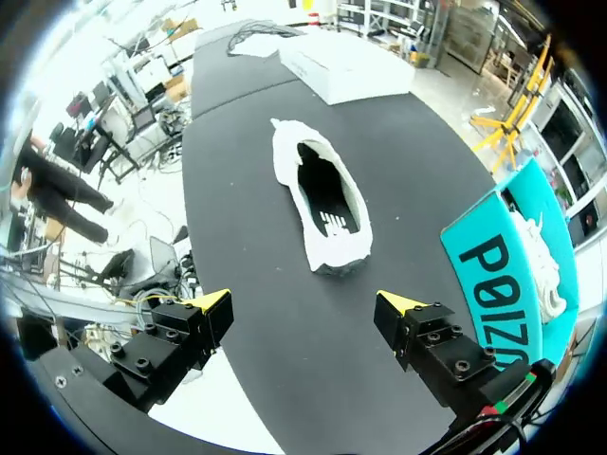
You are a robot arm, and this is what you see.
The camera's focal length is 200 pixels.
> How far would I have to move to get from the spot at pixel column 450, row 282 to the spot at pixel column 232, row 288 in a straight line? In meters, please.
0.368
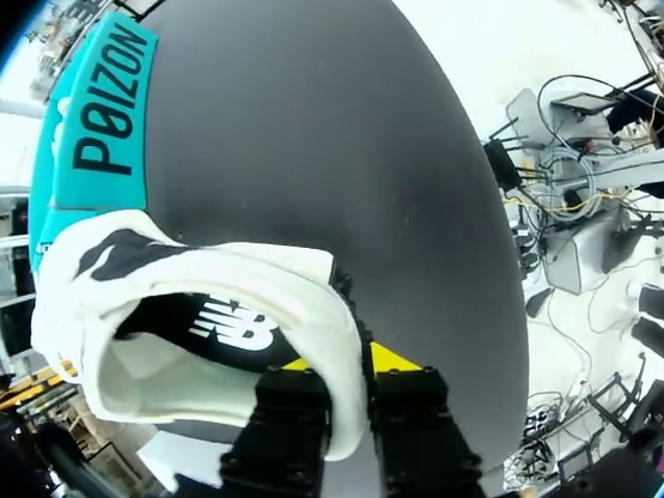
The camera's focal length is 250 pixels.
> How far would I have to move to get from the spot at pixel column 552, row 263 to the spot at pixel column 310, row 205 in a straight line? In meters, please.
0.944
